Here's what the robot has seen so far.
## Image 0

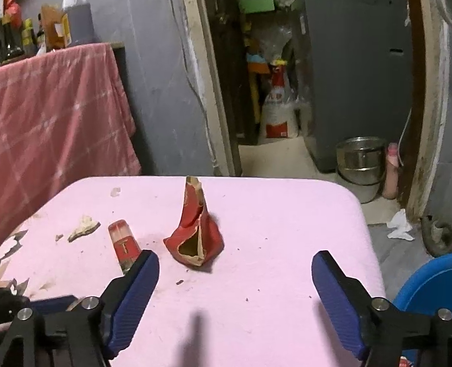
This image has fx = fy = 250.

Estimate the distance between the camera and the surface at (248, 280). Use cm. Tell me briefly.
Estimated at 17.1 centimetres.

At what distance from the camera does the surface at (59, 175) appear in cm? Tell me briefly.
It's 41.9 centimetres away.

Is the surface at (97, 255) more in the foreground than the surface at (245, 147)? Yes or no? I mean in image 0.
yes

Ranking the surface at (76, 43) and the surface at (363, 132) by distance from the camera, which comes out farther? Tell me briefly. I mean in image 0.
It's the surface at (363, 132).

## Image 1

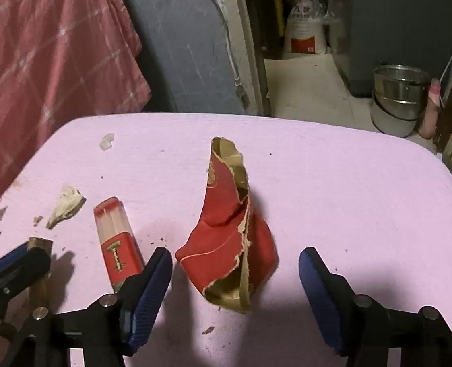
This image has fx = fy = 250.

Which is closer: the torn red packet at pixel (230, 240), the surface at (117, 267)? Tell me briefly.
That would be the torn red packet at pixel (230, 240).

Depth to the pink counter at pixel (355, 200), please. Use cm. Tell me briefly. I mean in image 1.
Looks like 13.2 centimetres.

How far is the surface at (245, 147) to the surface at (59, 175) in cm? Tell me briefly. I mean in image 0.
About 126.9 centimetres apart.

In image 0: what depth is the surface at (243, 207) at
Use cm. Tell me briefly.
I'd say 25.0 centimetres.

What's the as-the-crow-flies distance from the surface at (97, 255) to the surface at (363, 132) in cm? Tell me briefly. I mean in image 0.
About 111.7 centimetres apart.

